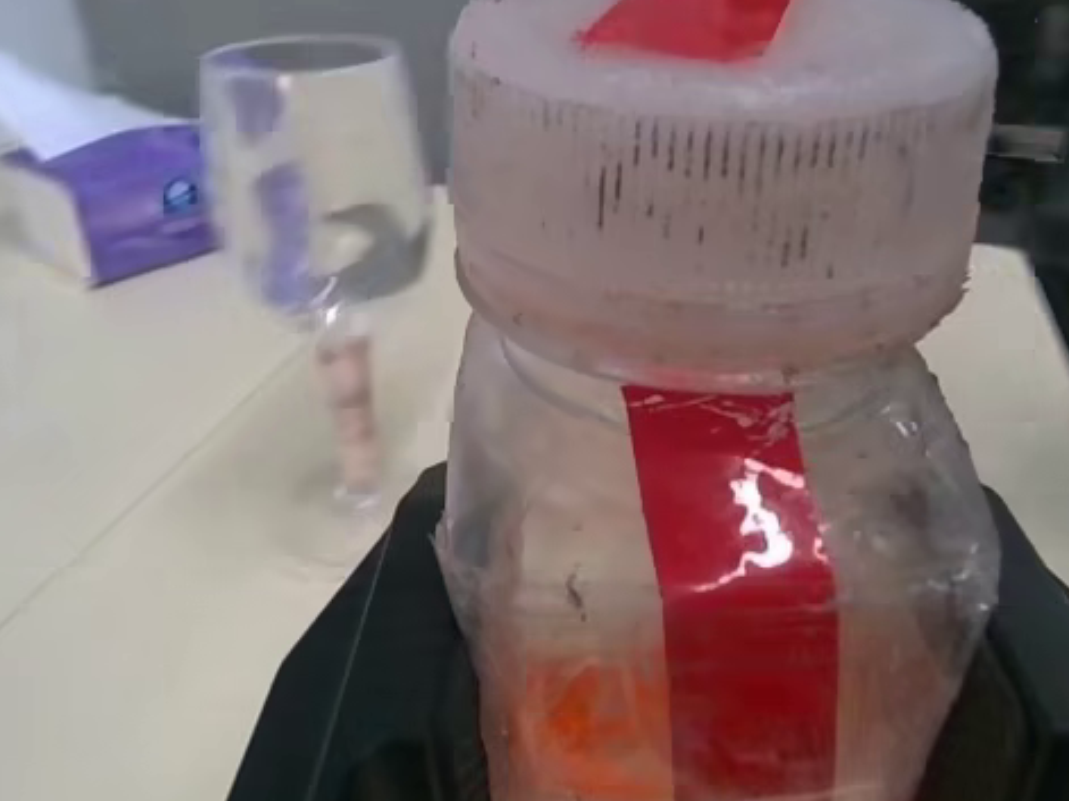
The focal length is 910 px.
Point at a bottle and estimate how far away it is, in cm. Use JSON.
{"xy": [693, 466], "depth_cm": 6.0}
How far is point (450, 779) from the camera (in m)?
0.062
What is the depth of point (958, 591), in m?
0.062
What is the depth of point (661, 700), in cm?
6.2
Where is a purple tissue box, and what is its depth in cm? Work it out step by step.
Position in the image: (112, 209)
Endpoints: (99, 140), (125, 276)
Apparent span = √((125 − 99)² + (276 − 140)²) = 138 px
Physical span ≈ 7.7 cm
Distance = focal length × physical span ÷ apparent span = 910 × 7.7 ÷ 138 = 50.8 cm
